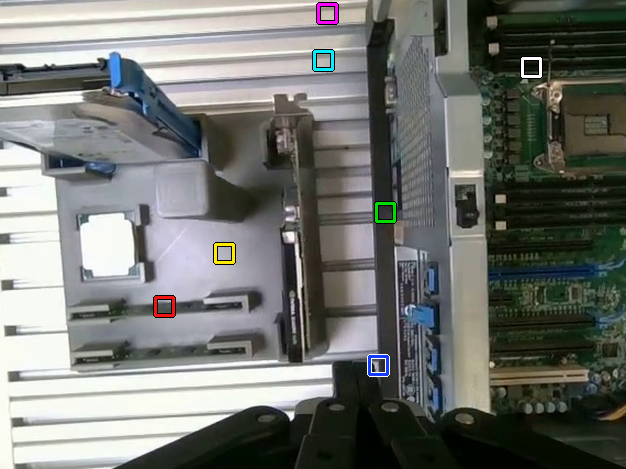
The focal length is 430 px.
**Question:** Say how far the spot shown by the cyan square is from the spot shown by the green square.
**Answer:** 138 mm

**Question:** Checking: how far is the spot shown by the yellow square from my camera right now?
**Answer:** 361 mm

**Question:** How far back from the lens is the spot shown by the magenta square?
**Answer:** 364 mm

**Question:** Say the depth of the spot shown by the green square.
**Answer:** 349 mm

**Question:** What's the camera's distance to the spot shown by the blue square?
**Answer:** 352 mm

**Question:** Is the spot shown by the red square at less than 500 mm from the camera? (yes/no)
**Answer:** Yes

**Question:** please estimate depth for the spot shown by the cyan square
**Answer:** 365 mm

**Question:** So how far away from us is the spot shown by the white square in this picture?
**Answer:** 340 mm

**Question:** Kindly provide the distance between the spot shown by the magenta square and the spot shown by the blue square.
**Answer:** 296 mm

